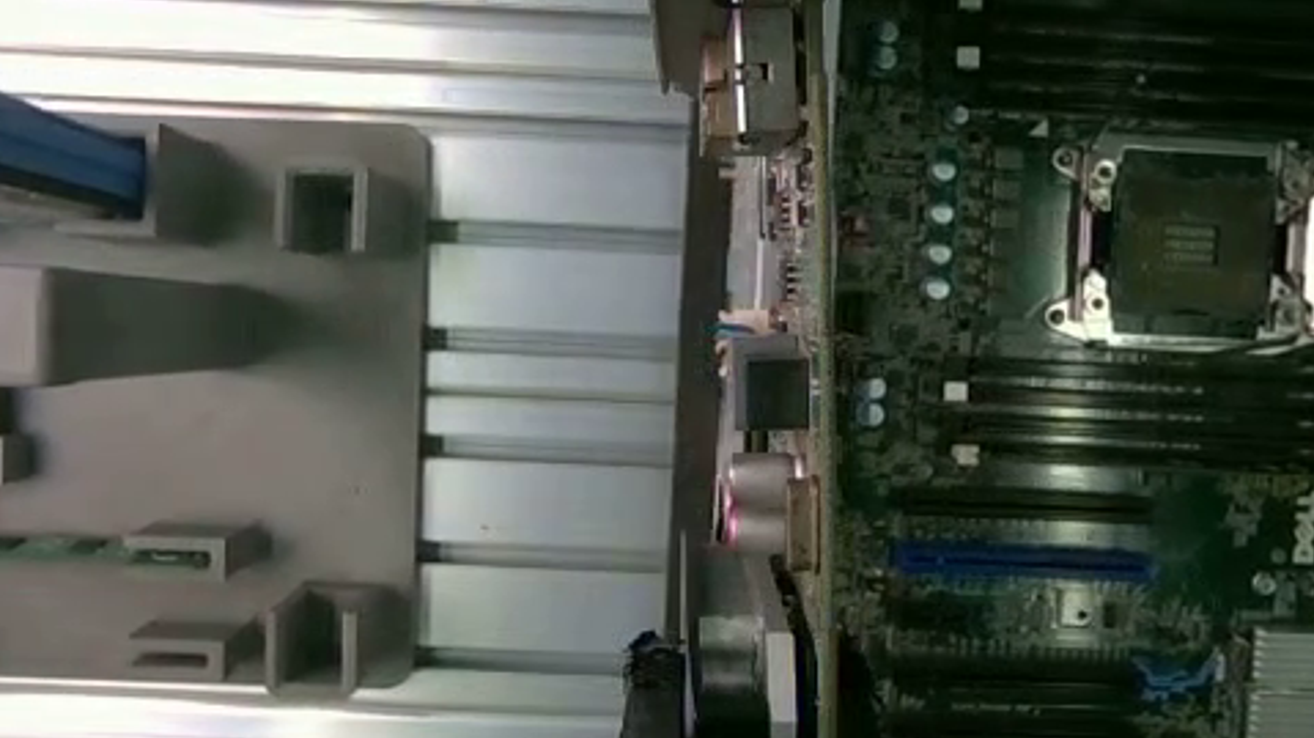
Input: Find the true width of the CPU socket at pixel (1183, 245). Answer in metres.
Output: Something like 0.082 m.
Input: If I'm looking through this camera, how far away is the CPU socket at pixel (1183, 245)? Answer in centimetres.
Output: It's roughly 38.0 cm from the lens.
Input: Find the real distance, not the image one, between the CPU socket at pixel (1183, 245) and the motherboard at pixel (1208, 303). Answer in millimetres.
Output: About 22 mm, straight-line.
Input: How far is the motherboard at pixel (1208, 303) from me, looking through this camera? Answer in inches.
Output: Approximately 15.0 in.
